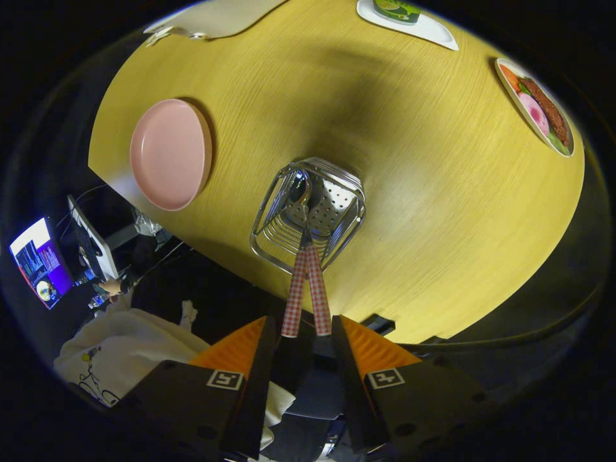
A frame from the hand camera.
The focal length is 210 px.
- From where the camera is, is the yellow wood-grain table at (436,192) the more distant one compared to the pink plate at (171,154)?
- no
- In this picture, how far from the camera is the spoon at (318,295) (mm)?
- 142mm
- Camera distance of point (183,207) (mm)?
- 282mm
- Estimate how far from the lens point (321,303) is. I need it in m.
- 0.139m
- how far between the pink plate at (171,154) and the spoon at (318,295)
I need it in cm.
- 32.0cm
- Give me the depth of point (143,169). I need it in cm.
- 27.9cm
